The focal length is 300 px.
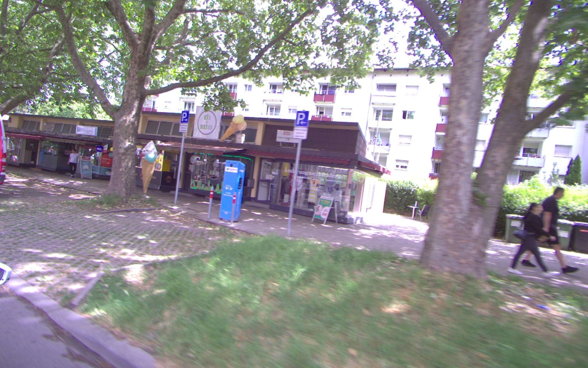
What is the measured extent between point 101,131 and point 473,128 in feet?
79.4

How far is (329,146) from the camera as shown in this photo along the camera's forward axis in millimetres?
13084

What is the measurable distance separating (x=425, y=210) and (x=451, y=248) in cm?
1420

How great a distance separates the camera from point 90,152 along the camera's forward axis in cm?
2327

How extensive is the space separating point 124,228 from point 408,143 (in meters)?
32.8

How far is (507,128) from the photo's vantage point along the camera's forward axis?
4.57m

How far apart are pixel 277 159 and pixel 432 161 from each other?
2567cm

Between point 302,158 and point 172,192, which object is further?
point 172,192

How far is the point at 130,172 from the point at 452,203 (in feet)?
32.4

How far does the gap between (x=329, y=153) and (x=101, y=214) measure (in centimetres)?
778

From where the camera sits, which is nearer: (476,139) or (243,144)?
(476,139)

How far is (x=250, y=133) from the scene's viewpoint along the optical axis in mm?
14809

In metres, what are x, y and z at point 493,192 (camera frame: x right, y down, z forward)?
(2.94, 0.01, 4.47)

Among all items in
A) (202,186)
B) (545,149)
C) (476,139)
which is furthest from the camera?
(545,149)

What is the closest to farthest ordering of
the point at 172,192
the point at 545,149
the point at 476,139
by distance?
the point at 476,139, the point at 172,192, the point at 545,149

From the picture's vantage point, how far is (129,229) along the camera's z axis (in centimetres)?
712

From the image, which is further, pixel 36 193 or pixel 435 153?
pixel 435 153

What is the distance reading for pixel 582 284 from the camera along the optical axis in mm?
6113

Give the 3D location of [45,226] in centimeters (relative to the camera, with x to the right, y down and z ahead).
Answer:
(-529, 69, 639)

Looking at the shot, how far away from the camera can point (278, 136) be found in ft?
42.2

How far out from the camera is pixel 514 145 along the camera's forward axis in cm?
454

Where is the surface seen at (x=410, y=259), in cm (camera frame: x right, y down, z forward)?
(262, 148, 688)

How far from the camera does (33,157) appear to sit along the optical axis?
2738cm
